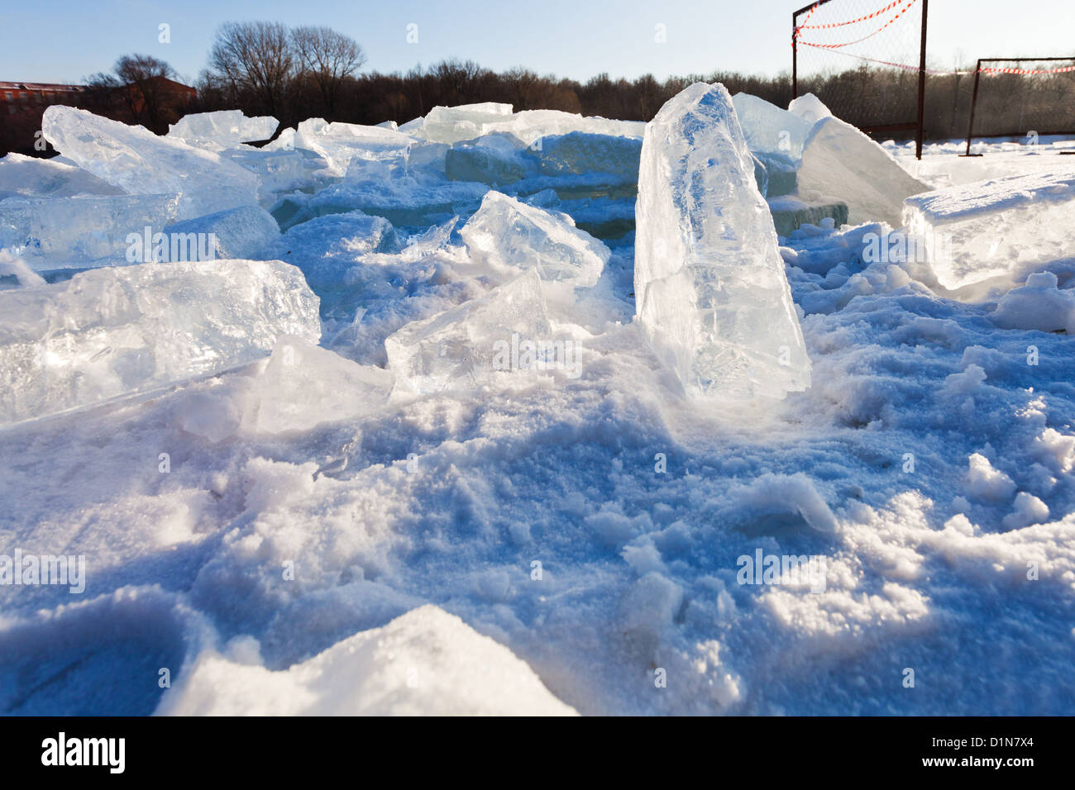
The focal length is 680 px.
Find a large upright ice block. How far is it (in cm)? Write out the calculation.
Location: (712, 257)
Opposite edges: (677, 96), (742, 397)
Size in the image = √((742 − 677)² + (397 − 96)²) = 308 px
Actual size ≈ 70.0 cm
Depth = focal length × actual size / size in the image = 680 × 70.0 / 308 = 154.5 cm
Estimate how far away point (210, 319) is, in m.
1.67
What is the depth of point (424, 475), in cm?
130.4
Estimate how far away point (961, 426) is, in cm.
136.0
